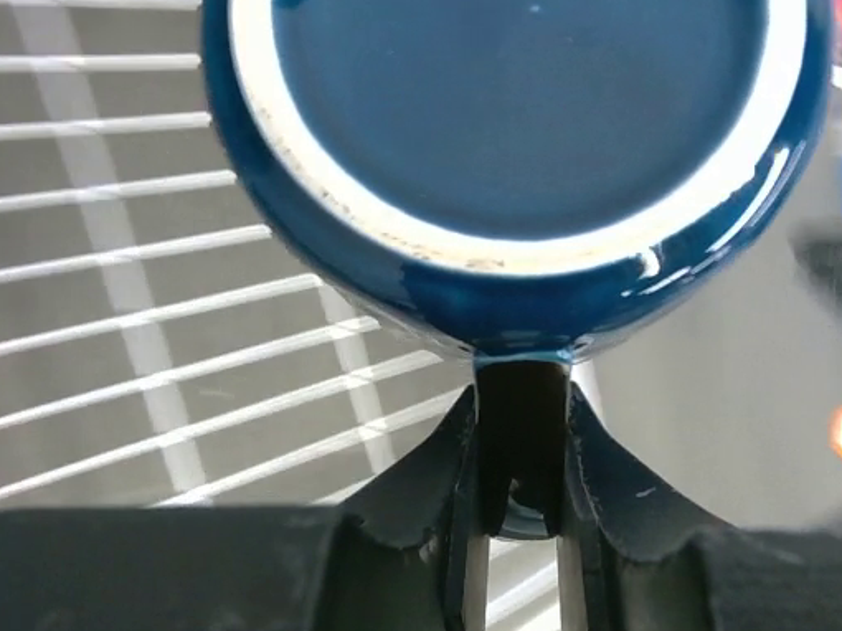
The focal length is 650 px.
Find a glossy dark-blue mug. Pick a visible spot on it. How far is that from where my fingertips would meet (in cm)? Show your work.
Where the fingertips would meet: pixel (522, 396), depth ~ 14.9 cm
Glossy dark-blue mug: pixel (515, 126), depth ~ 7.6 cm
Ahead = object depth - fingertip depth = 7.6 - 14.9 = -7.3 cm
Right of the fingertips ~ -0.1 cm
Down from the fingertips ~ -4.1 cm
Total distance = sqrt(ahead**2 + right**2 + down**2) = sqrt((-7.3)**2 + (-0.1)**2 + (-4.1)**2) = 8.4 cm
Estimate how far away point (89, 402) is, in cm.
29.1
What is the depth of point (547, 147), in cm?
7.6
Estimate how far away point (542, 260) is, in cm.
7.4
